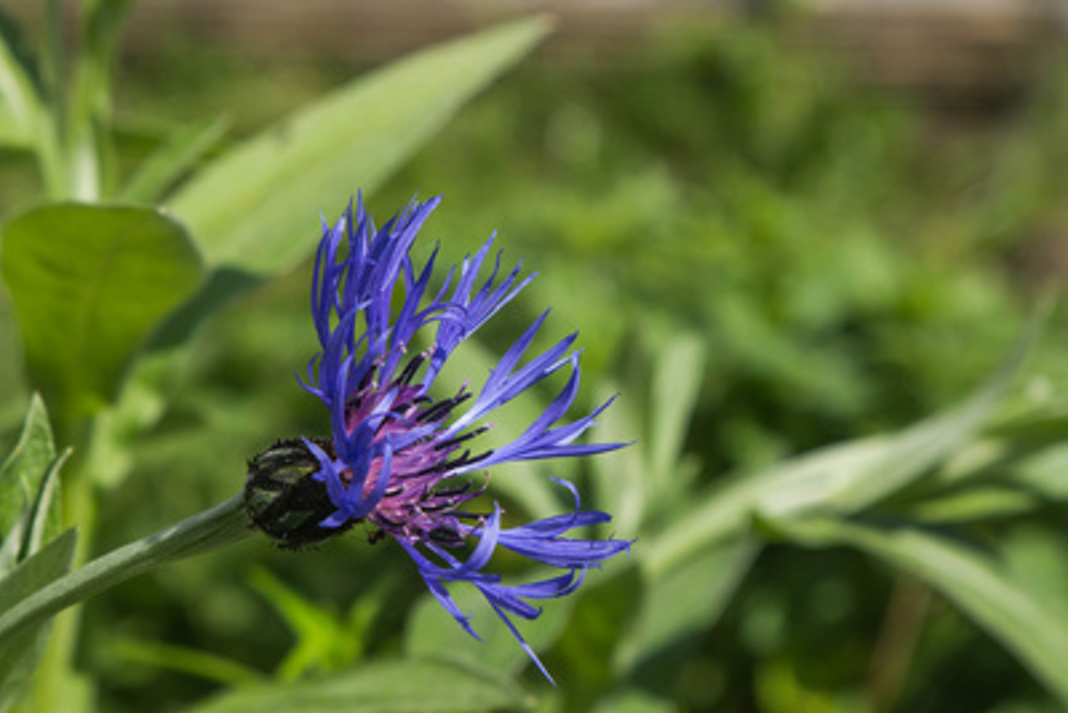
**Question:** What does the purple floret measure lengthwise?
(A) 8.3 cm
(B) 5.7 cm
**Answer:** B

**Question:** What's the grasp width for the dark flower bud? I need it in centimetres.
**Answer:** 1.1 cm

**Question:** Need the farther of the sunlit leaf at (332, 703) and the dark flower bud from the camera.
(A) the sunlit leaf
(B) the dark flower bud
**Answer:** A

